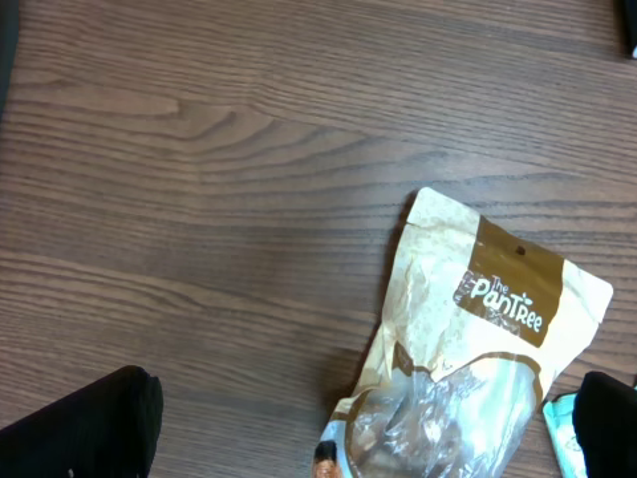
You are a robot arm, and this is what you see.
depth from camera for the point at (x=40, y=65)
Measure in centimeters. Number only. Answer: 32
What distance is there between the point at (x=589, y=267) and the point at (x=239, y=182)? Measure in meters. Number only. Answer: 0.25
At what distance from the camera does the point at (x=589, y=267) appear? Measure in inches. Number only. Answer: 11
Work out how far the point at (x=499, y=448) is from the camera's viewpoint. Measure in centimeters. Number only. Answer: 26
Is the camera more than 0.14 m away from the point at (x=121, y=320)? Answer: yes
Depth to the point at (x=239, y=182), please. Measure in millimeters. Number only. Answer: 302
